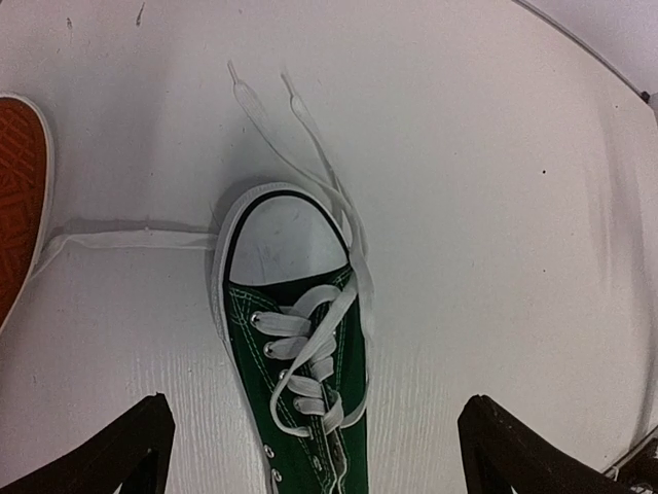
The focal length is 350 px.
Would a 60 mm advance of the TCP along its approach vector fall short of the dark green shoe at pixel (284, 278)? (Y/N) Y
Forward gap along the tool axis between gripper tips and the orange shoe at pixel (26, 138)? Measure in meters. 0.103 m
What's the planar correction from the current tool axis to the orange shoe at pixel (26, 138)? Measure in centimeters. 17.9 cm left and 7.7 cm up
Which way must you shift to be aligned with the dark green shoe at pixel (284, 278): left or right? left
